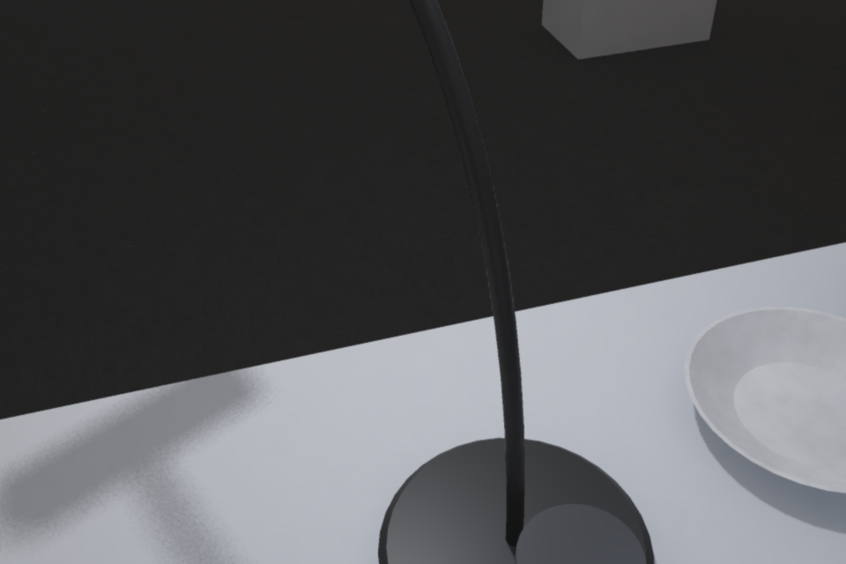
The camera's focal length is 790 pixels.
Which one is closer to the lens, the point at (406, 474) or the point at (211, 43), in this image? -> The point at (406, 474)
How far is the point at (102, 182) from where the picture was taken? -> 204.8 cm
Judging from the image, how far is the point at (406, 474) from the point at (426, 558)? -> 7.2 cm
Work out which of the point at (60, 161) and the point at (2, 442) is closer to the camera. -> The point at (2, 442)
